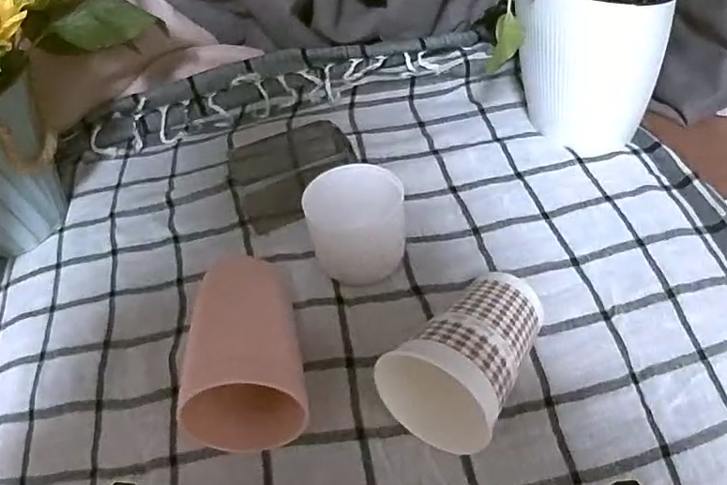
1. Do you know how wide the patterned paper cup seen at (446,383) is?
5.8 cm
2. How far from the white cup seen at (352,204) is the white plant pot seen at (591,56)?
22.9 cm
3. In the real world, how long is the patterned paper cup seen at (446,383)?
10.4 cm
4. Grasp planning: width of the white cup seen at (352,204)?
6.3 cm
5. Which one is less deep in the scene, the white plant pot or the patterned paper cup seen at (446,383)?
the patterned paper cup
